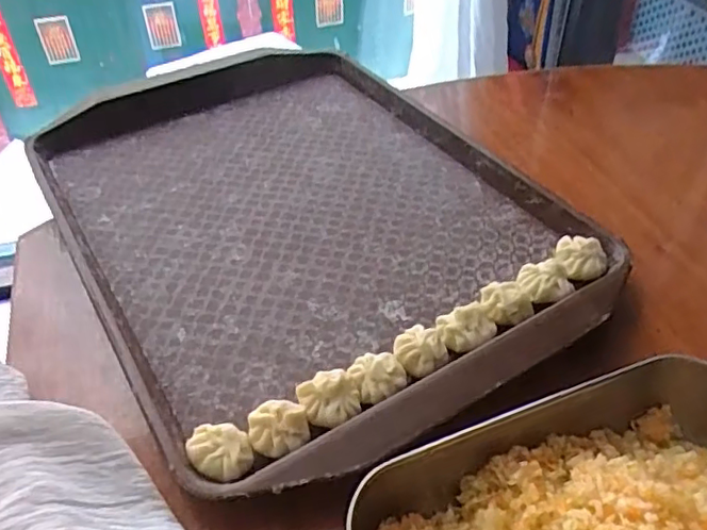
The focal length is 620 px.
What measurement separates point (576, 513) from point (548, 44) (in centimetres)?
123.9

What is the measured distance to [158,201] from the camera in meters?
0.467

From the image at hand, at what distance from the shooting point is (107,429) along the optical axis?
0.947 ft

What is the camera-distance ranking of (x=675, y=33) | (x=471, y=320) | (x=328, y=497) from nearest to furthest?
(x=328, y=497), (x=471, y=320), (x=675, y=33)

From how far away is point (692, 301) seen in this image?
393 mm

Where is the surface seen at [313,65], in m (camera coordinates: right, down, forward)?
(-0.040, -0.198, 0.615)

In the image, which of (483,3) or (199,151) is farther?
(483,3)

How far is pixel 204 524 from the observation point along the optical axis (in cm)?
27.9

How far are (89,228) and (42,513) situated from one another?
0.857 feet

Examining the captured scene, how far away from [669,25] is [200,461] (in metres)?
1.136

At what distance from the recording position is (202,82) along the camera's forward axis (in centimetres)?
58.7

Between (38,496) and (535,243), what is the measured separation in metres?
0.326

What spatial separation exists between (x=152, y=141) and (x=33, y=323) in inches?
8.29

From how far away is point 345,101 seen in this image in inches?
22.85

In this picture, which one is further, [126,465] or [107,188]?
[107,188]

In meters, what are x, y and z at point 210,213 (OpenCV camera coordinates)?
(-0.105, -0.038, 0.456)

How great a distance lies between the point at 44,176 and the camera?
465 millimetres

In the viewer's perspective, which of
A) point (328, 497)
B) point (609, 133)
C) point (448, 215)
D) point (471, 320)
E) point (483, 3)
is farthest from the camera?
point (483, 3)

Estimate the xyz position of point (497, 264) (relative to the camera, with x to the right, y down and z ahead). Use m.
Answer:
(0.096, 0.000, 0.412)

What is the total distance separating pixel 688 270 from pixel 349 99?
32.7cm

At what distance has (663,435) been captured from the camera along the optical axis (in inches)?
11.88

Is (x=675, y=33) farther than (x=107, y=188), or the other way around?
(x=675, y=33)

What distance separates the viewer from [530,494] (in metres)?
0.260
